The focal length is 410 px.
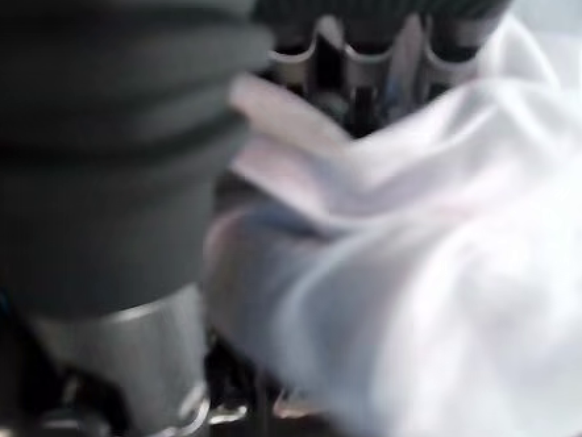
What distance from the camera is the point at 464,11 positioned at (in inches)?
3.23

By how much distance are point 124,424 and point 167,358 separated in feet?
0.06

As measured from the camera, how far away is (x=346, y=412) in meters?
0.09

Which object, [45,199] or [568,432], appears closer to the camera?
[45,199]

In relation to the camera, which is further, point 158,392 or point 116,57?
point 158,392

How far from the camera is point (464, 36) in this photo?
10.1 centimetres

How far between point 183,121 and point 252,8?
0.064ft

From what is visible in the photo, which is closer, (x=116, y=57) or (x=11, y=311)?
(x=116, y=57)

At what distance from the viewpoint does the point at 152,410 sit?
0.08m

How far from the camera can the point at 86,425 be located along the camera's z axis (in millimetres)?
77

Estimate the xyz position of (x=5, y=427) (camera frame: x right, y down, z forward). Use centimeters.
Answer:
(-10.1, 7.4, 14.6)

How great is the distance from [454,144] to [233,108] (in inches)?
2.37

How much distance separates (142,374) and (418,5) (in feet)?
0.27

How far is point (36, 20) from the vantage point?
0.04 metres

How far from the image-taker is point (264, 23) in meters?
0.07

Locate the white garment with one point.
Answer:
(461,320)

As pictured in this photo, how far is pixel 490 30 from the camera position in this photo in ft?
0.32

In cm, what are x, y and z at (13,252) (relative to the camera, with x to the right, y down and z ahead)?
(-3.8, 0.5, 5.9)
